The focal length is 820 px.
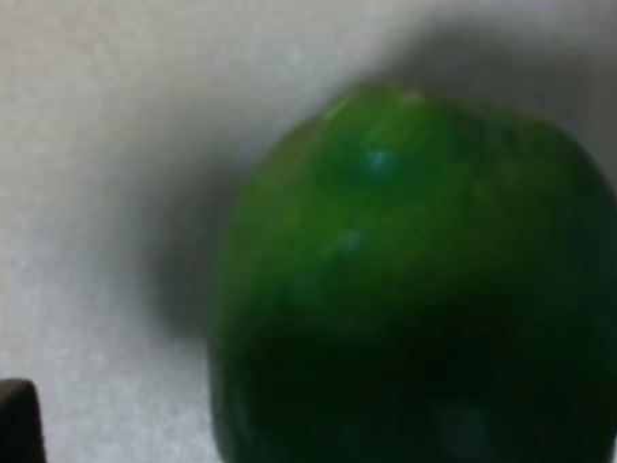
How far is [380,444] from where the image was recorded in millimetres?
93

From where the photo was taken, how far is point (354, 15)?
128 millimetres

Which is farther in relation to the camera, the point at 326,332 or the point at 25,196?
the point at 25,196

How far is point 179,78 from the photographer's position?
13.1cm

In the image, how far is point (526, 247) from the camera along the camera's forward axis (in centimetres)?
9.0

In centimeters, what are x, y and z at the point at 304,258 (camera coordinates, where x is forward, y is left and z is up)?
(9.3, 0.0, -0.3)

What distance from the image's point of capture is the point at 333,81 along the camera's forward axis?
0.434 ft

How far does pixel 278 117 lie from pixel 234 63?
1.1cm

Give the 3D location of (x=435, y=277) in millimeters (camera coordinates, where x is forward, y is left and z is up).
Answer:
(88, -14, -5)

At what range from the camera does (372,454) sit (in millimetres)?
94

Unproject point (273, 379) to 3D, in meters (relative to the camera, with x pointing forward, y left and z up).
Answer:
(0.097, 0.004, -0.017)

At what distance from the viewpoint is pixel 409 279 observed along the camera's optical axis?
8.9 centimetres

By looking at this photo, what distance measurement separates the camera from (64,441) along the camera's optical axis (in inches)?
6.36

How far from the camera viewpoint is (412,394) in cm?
9.1

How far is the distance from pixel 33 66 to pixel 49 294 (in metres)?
0.041

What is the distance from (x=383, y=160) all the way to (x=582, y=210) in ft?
0.082

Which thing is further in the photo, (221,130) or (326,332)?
(221,130)

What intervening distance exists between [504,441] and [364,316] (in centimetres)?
2.1

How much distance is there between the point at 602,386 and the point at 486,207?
0.027 metres

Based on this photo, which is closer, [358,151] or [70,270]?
[358,151]
